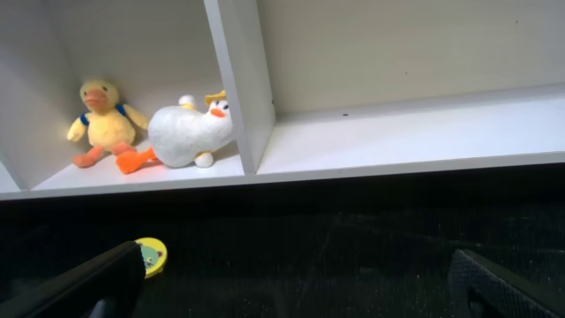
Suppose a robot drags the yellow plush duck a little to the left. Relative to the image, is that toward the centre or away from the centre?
away from the centre
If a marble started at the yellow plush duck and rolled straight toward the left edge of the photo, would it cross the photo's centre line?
no
